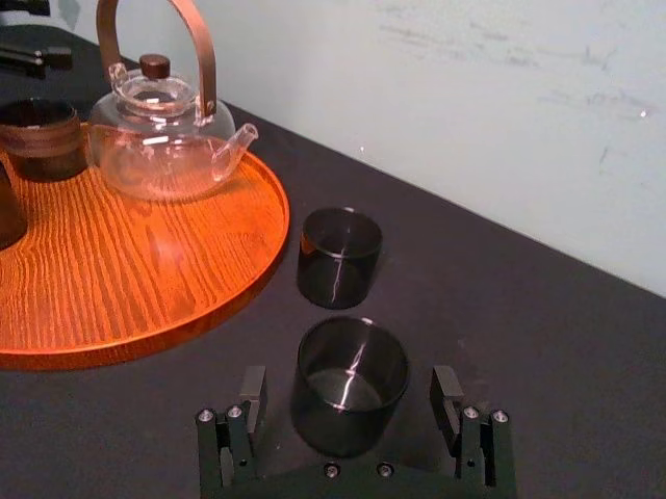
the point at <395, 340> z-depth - 10.1 inches
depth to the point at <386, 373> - 10.5 inches
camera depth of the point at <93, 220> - 14.7 inches
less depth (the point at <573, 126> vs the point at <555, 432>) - the point at <555, 432>
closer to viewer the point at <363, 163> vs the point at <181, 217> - the point at <181, 217>
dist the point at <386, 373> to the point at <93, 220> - 11.7 inches
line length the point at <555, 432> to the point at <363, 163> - 14.9 inches
